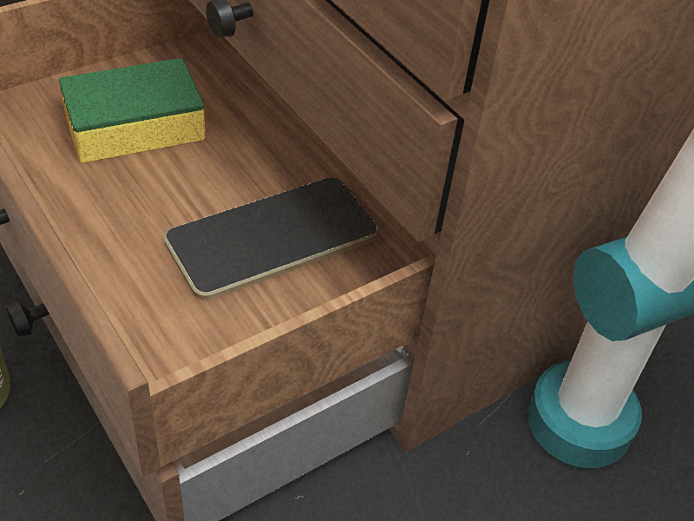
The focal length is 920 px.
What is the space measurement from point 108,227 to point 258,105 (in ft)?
0.626

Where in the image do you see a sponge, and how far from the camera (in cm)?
[132,109], 73.9 cm

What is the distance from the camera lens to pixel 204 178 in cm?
74.7

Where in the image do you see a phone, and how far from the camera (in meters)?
(269, 237), 0.695 meters

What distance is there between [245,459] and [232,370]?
108 millimetres

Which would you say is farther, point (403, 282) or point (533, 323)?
point (533, 323)

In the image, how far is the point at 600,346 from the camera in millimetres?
654

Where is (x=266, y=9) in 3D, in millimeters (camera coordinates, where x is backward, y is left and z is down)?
(-622, 54, -169)

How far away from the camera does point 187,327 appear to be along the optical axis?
2.105 feet

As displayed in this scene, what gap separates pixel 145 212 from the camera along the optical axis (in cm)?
71.5

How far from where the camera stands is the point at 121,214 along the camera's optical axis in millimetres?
712

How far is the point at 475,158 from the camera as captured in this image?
1.665ft

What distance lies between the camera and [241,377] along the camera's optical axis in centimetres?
55.5

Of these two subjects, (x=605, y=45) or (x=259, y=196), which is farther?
(x=259, y=196)

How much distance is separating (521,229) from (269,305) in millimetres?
189

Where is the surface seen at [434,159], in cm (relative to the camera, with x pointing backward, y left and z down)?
(-51.7, -4.9, -5.7)

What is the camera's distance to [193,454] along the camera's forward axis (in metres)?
0.696

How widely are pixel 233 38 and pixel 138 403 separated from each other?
302 millimetres

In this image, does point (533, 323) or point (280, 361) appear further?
point (533, 323)
